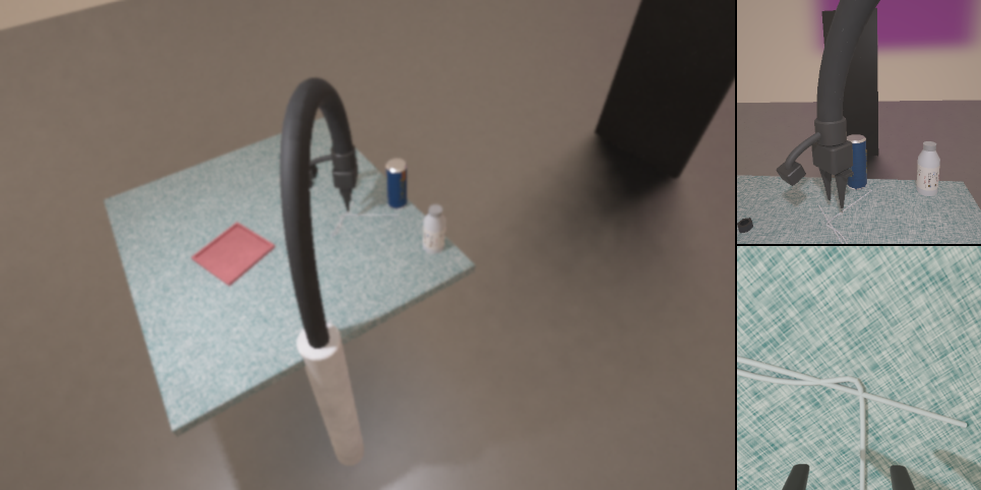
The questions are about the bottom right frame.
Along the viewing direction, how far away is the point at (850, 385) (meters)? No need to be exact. ~0.15 m
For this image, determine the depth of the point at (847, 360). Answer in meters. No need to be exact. ~0.14 m
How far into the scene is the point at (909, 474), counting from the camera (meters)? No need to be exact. ~0.17 m
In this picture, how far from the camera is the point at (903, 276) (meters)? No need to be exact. ~0.13 m
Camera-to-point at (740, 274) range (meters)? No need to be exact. ~0.13 m
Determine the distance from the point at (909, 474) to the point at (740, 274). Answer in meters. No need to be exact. ~0.14 m
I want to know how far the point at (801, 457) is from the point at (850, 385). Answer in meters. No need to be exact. ~0.05 m
